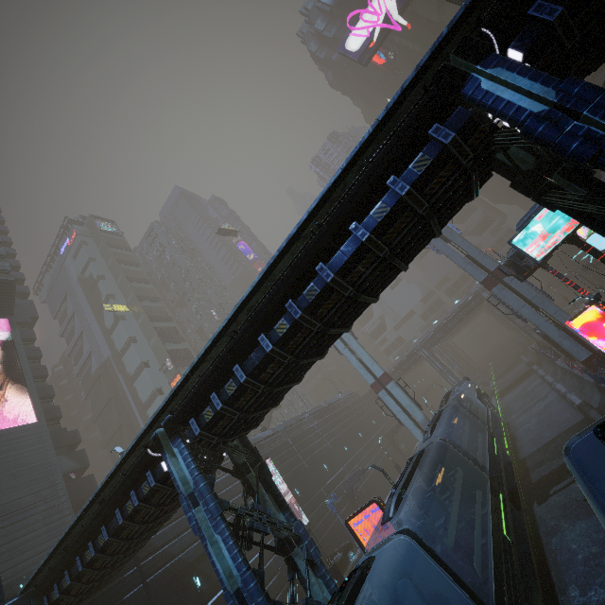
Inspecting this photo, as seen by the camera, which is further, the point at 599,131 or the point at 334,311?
the point at 334,311

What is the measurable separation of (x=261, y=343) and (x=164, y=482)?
22.7ft

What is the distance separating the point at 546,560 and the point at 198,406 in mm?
16247

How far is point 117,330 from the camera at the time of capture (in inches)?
2319

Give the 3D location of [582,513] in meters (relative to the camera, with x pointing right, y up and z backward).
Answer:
(12.74, -9.60, -13.75)

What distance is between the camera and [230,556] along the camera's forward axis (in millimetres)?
8914

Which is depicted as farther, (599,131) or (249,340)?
(249,340)

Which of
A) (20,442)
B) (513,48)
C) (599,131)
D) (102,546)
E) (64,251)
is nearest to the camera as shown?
(599,131)

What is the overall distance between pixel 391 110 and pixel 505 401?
4441 centimetres

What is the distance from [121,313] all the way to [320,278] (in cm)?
6363

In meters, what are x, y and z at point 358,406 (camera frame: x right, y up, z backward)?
(9.45, -17.55, -50.81)

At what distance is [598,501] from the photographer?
13656mm

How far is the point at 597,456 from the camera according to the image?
6051mm

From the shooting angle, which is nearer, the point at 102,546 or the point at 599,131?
the point at 599,131

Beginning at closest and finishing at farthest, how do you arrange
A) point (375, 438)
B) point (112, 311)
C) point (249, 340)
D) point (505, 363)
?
point (249, 340)
point (375, 438)
point (112, 311)
point (505, 363)

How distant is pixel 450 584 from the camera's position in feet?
26.0

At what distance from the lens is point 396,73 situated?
6769cm

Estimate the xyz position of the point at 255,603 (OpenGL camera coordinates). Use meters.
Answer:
(-1.29, -8.32, -8.36)

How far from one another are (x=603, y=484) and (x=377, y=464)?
40459mm

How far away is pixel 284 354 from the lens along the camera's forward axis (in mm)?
8680

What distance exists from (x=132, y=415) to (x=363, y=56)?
7147 cm

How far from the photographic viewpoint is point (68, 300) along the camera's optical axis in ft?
230

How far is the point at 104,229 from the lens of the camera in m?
73.2
